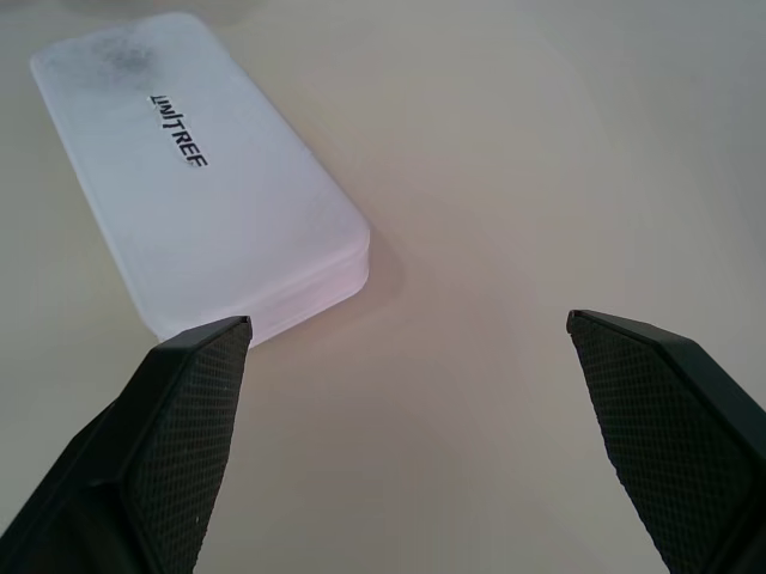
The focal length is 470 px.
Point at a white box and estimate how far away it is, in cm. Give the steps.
Pixel: (224, 221)
Edge pixels: (98, 220), (292, 131)
Span in pixels = √((292 − 98)² + (220 − 131)²) = 213 px
Physical span ≈ 7.1 cm
Depth = focal length × physical span ÷ span in pixels = 470 × 7.1 ÷ 213 = 15.7 cm
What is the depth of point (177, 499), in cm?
6.5
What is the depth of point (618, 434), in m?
0.083
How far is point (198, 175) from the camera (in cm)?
15.6
